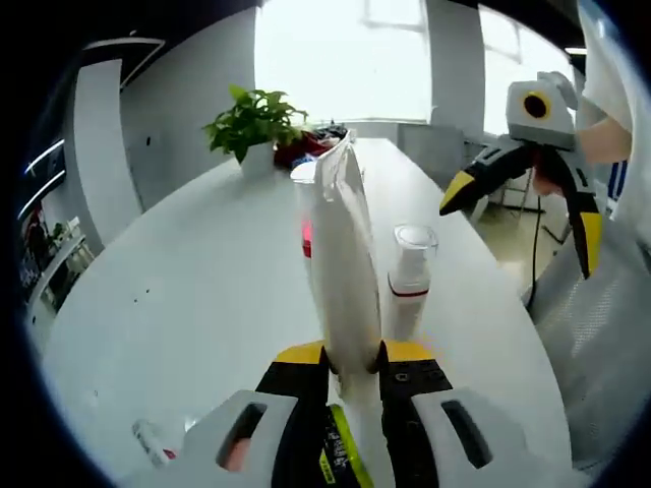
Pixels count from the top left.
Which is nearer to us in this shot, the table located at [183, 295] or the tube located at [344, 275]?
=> The tube
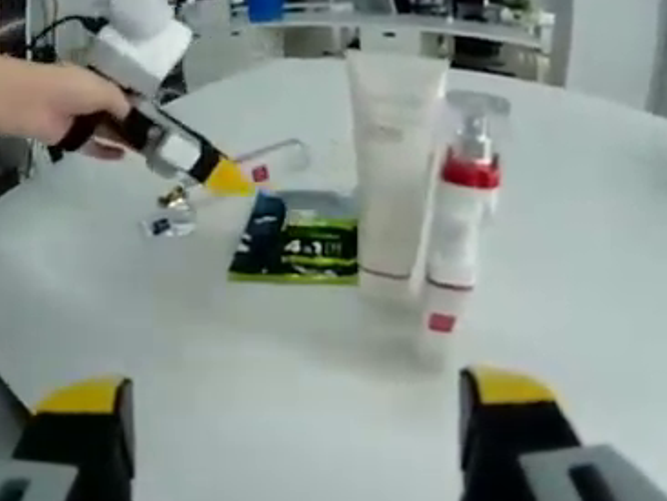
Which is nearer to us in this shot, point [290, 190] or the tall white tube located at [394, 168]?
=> The tall white tube located at [394, 168]
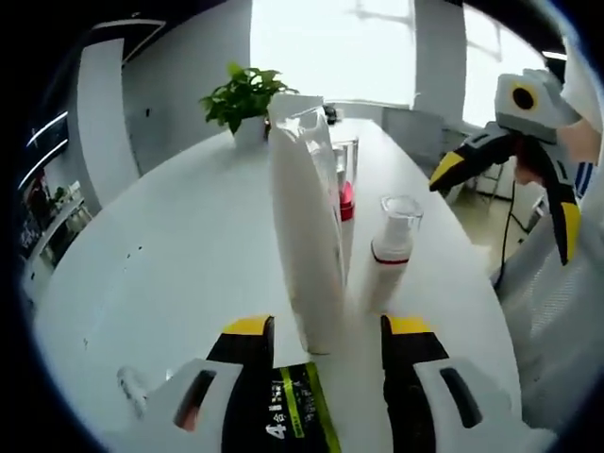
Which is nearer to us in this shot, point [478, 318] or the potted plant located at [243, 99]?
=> Point [478, 318]
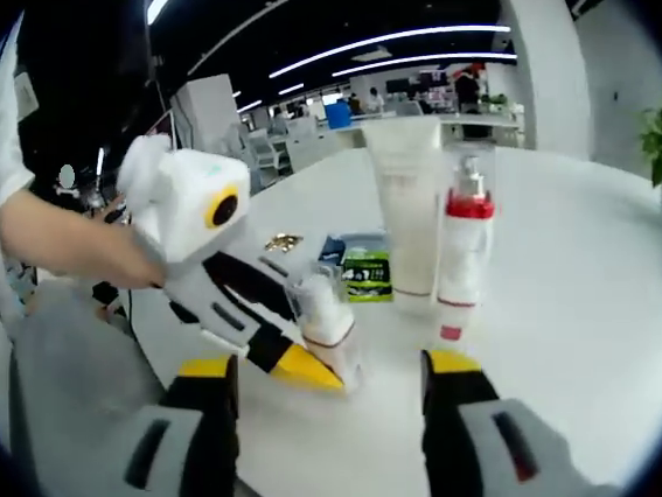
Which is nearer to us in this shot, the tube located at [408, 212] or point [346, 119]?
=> The tube located at [408, 212]
